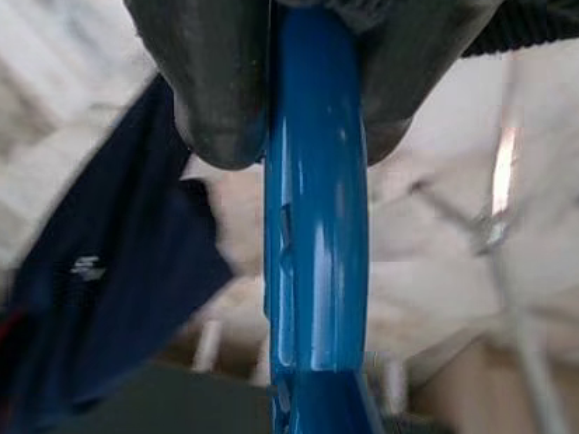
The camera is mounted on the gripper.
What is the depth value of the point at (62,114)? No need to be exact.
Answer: Somewhere near 1157 millimetres.
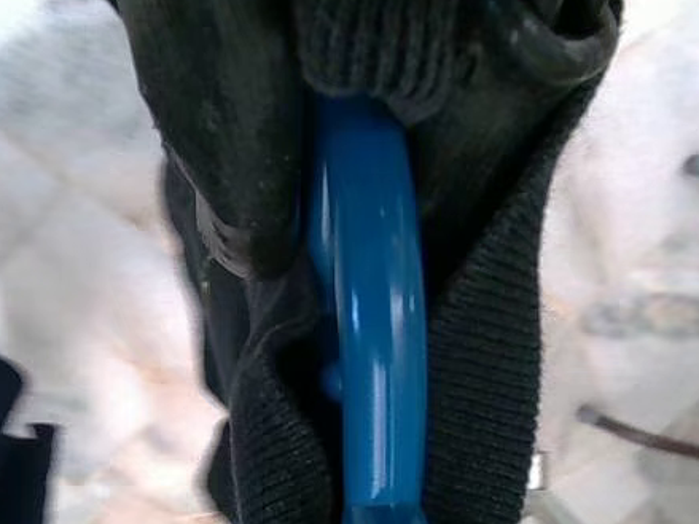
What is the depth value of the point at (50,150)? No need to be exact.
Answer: Somewhere near 683 millimetres.
